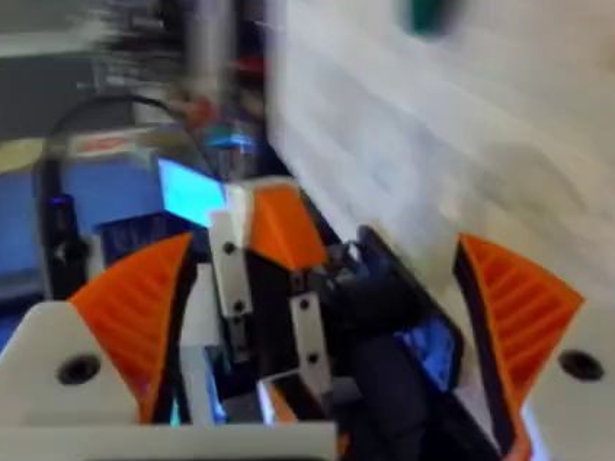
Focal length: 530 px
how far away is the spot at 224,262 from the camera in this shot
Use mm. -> Roughly 347 mm.
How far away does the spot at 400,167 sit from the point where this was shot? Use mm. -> Roughly 502 mm.
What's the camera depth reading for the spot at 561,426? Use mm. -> Roughly 100 mm.
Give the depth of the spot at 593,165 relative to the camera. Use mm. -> Roughly 282 mm.
